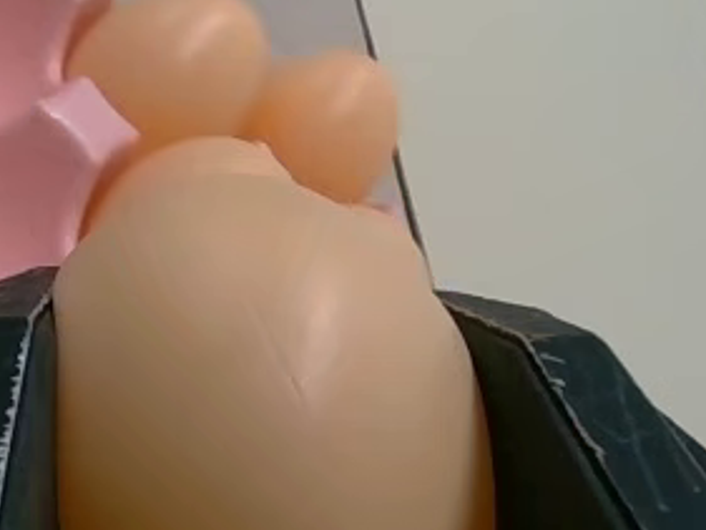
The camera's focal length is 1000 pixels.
Operator: In this picture, how far from the camera is the surface at column 473, row 455? [mm] Roughly is fine. Leave out the unit.
Robot: 81
Operator: Work out how far the surface at column 305, row 332 is from the camera's viewpoint. [mm] Roughly is fine. Leave out the unit.
Robot: 77
Operator: The egg at column 272, row 420 — depth? [mm] Roughly is fine. Leave out the unit.
Robot: 73
Operator: Along the viewing direction, how far away is the surface at column 272, row 247? [mm] Roughly is fine. Leave out the unit.
Robot: 81
Operator: Between the surface at column 616, row 395 and the surface at column 51, row 237, which is nearer the lens?
Robot: surface at column 616, row 395
